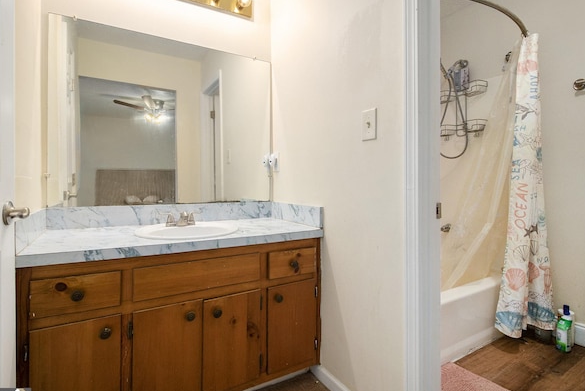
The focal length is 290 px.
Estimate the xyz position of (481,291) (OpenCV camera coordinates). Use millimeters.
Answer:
(1164, 592, 1800)

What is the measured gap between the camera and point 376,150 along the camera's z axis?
1.19 m

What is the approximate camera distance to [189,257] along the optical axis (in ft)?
3.80

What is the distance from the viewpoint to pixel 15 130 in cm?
95

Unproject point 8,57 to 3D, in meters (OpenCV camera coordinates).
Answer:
(-0.80, -0.39, 0.79)

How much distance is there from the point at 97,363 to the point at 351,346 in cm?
101

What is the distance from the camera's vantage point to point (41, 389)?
3.06 ft

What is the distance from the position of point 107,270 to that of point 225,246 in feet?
1.41

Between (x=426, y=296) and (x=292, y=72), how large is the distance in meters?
1.37

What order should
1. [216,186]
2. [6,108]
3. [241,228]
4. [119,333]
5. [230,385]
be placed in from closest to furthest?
[6,108] → [119,333] → [230,385] → [241,228] → [216,186]

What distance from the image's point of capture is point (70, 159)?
1.39 meters

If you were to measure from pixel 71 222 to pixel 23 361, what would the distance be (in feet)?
2.18

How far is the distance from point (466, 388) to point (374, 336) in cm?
65

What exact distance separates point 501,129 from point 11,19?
8.23 ft

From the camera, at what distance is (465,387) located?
1.43 m

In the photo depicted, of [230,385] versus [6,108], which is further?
[230,385]

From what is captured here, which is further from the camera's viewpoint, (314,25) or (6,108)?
(314,25)

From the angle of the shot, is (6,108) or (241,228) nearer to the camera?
(6,108)

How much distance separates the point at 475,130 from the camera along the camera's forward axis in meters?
2.20

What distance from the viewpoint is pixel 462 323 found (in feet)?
5.59

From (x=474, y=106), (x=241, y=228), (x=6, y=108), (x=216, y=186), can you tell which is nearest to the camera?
(x=6, y=108)

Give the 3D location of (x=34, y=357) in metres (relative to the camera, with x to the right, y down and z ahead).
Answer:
(-0.83, 0.52, 0.92)

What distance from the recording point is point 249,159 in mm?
1899
